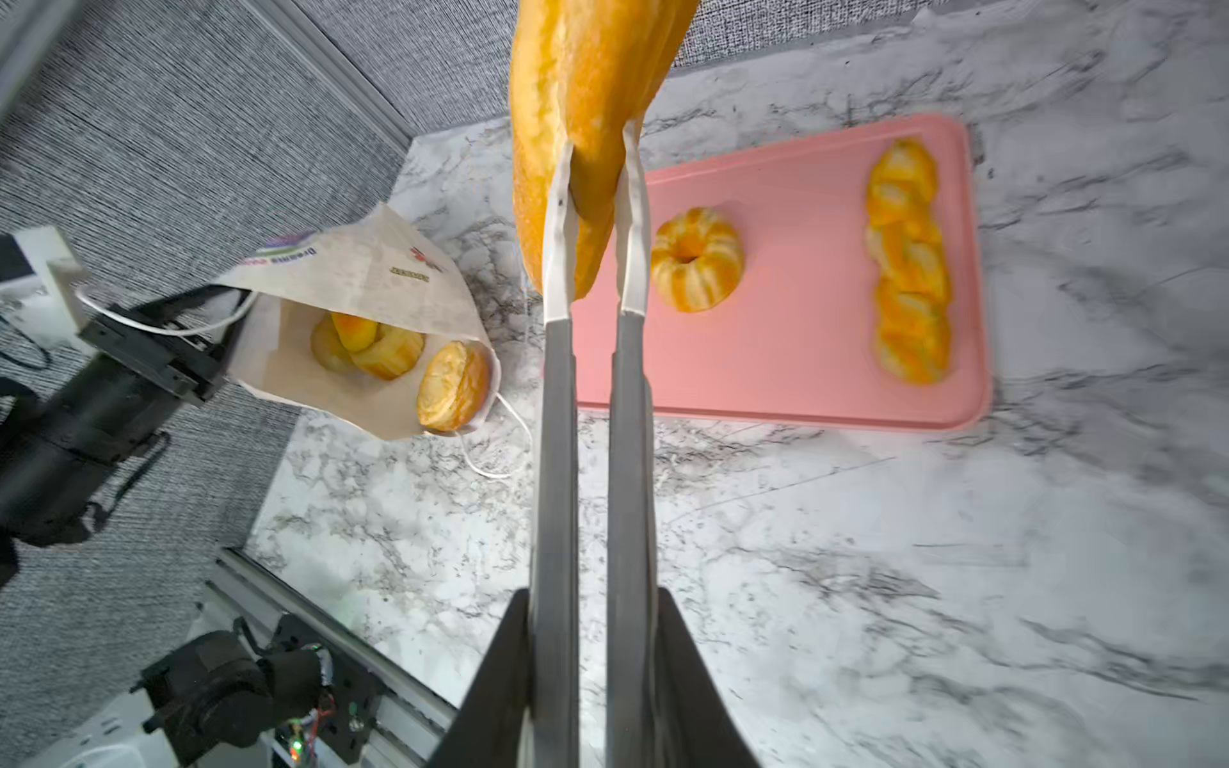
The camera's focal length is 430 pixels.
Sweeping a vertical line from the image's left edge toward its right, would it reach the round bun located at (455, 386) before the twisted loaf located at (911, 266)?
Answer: yes
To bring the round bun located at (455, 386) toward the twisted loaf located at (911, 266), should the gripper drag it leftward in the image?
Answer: no
